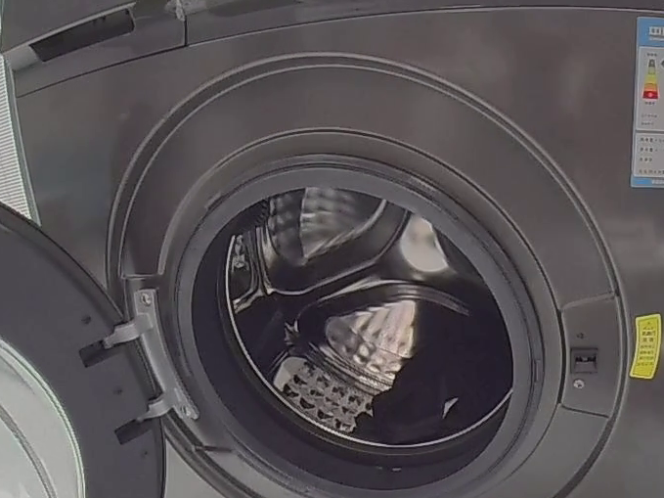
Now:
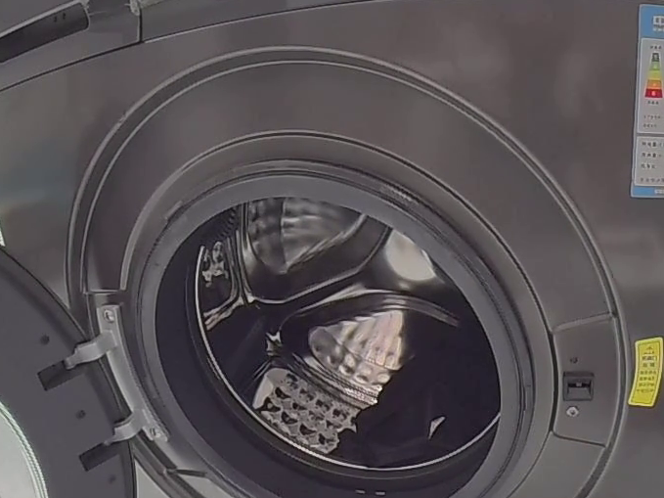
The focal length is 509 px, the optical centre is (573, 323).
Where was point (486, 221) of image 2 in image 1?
[501, 209]
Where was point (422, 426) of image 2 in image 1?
[437, 405]
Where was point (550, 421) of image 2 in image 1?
[558, 393]
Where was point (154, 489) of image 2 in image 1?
[181, 465]
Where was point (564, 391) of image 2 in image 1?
[571, 365]
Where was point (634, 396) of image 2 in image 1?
[634, 369]
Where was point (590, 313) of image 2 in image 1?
[594, 292]
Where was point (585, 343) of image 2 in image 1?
[590, 320]
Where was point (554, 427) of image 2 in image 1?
[562, 398]
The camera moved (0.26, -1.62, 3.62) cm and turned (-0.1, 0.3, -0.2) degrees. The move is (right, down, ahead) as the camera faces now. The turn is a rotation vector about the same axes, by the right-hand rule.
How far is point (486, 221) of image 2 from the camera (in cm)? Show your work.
Same point in image 1: (501, 209)
Lens distortion: small
With the camera's turn undone = (501, 209) rotated by (0.1, -0.3, 0.2) degrees = (499, 208)
Shift in x = 499 − 486 = 13 px
Pixels from centre = 499 − 573 = -74 px
Depth = (focal length × move right − pixels from centre × move ahead) / shift = (509 × 0.26 − (-74) × 3.62) / 13 = (132.34 − (-267.88)) / 13 = 400.22 / 13 = 30.8 cm
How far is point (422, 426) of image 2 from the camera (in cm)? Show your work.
Same point in image 1: (437, 405)
Lens distortion: small
With the camera's turn undone = (437, 405) rotated by (0.1, -0.3, 0.2) degrees = (434, 404)
Shift in y = 404 − 426 = -22 px
Pixels from centre = 404 − 323 = 81 px
Depth = (focal length × move down − pixels from centre × move ahead) / shift = (509 × (-1.62) − 81 × 3.62) / (-22) = (-824.58 − 293.22) / (-22) = -1117.8 / (-22) = 50.8 cm
